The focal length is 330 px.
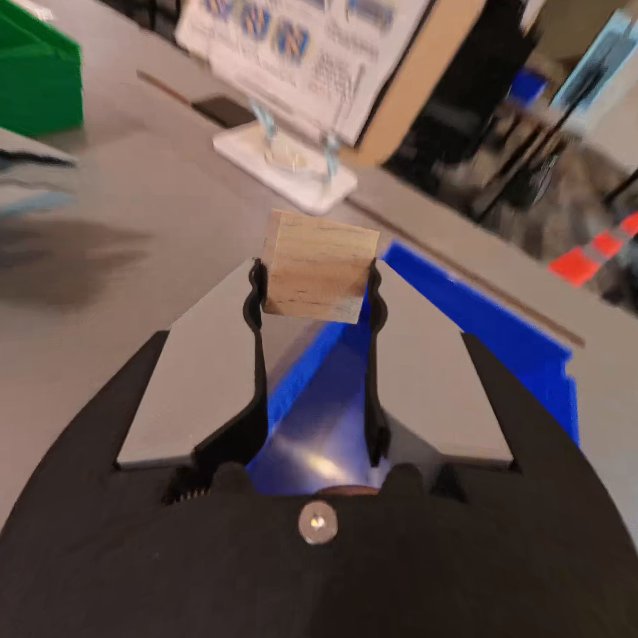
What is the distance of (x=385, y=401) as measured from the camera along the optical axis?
7.5 cm

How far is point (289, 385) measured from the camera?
0.26 m

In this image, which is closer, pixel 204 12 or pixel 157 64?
pixel 204 12

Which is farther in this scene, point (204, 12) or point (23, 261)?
point (204, 12)

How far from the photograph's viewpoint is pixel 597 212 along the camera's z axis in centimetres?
330.2

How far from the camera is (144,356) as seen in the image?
0.09 meters

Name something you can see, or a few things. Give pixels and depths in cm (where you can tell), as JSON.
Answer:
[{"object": "plain wooden cube", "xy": [319, 267], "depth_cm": 13.0}, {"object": "blue box", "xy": [479, 325]}]

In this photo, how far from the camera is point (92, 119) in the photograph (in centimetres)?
46.5

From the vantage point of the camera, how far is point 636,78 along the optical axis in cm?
450.1

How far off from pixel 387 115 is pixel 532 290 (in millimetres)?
404

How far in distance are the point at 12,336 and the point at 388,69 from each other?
1.465ft

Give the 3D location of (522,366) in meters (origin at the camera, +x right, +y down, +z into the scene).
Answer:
(0.220, 0.048, 0.367)

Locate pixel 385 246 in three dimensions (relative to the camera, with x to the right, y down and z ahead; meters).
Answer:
(0.105, -0.118, 0.517)

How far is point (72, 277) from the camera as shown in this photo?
0.32 m

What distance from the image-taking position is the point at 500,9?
132.5 cm

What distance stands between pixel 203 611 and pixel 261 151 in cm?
61.3

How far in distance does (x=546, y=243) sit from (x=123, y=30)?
2.83 metres
